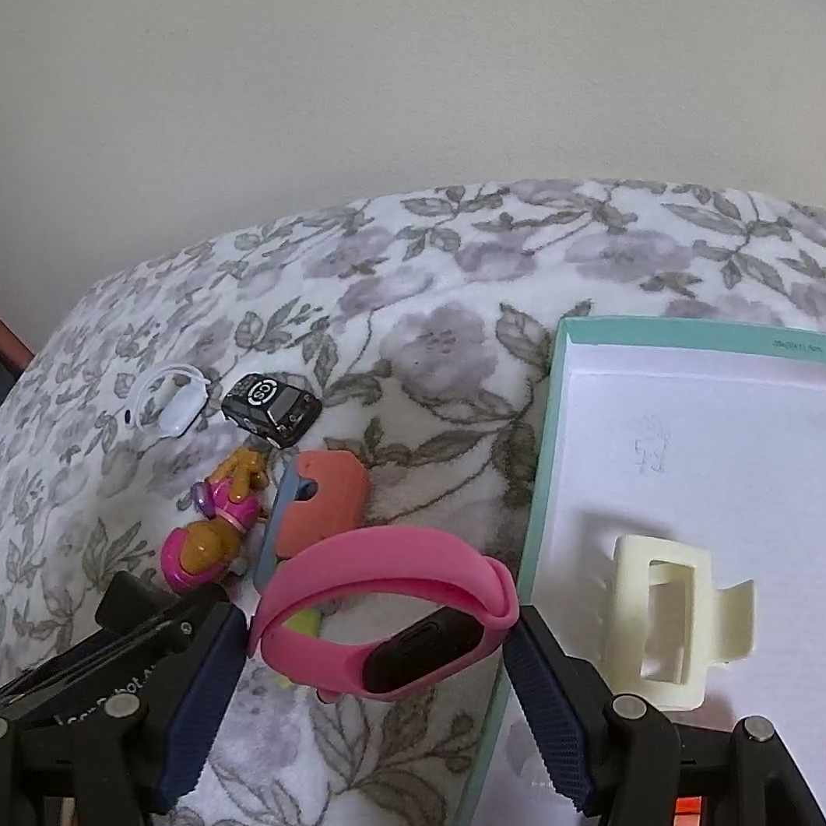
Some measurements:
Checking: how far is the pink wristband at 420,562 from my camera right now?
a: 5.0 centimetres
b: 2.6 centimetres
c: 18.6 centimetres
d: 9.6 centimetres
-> d
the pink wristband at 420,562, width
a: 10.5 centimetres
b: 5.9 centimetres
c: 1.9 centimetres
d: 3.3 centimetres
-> b
